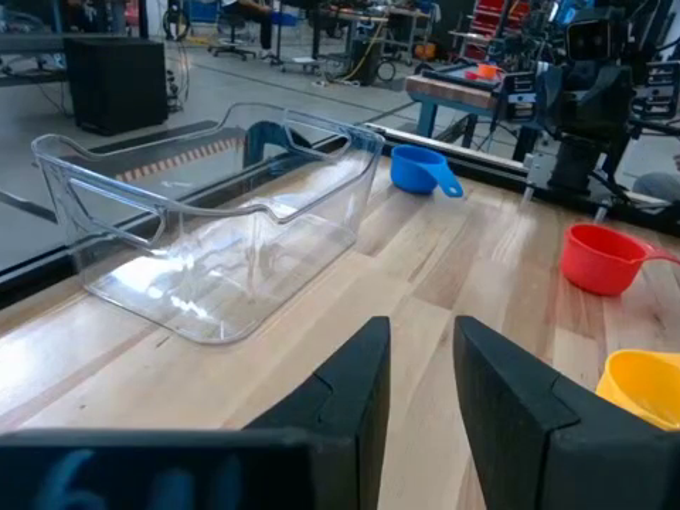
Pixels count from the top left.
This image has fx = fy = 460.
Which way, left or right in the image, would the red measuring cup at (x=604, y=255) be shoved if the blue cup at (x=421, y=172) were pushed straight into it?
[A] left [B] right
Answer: [B] right
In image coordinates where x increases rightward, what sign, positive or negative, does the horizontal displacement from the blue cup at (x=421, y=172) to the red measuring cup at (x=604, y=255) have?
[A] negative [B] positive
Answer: [B] positive
